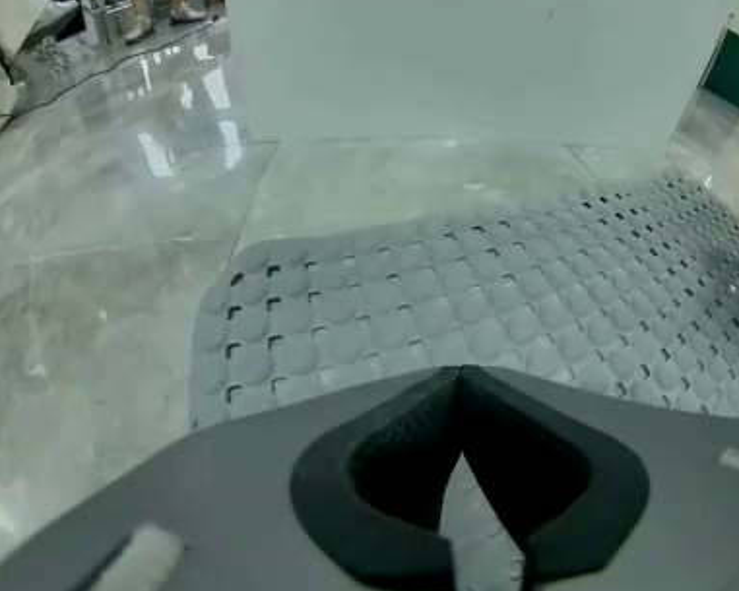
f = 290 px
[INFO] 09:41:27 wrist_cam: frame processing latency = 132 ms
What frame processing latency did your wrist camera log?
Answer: 132 ms
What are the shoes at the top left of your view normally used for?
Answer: Shoes are normally worn to protect and cover the feet when walking.
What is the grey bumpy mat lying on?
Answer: The grey bumpy mat is lying on the shiny floor.
Could you estimate how far the point at x=408, y=90 is from the camera (centimeters)? Round it.
Answer: 28 cm
How much distance separates the camera from the mat near x=501, y=293 (centimeters)? Round it.
Answer: 20 cm
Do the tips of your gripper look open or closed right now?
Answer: The tips of my gripper look closed, as they meet at a point.
